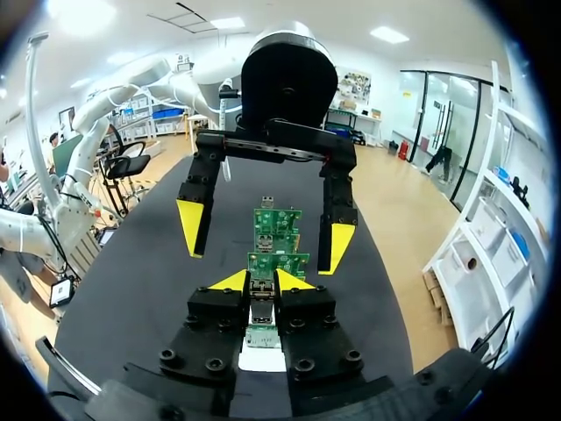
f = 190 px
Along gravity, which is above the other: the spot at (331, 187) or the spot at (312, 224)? spot at (331, 187)
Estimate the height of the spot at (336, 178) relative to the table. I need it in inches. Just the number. 9.1
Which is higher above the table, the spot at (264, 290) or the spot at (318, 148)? spot at (318, 148)
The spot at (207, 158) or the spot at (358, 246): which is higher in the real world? spot at (207, 158)
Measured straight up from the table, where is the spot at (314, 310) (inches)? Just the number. 8.5
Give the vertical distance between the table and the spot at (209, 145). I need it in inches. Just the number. 9.9
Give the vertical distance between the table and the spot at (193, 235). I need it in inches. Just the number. 8.2
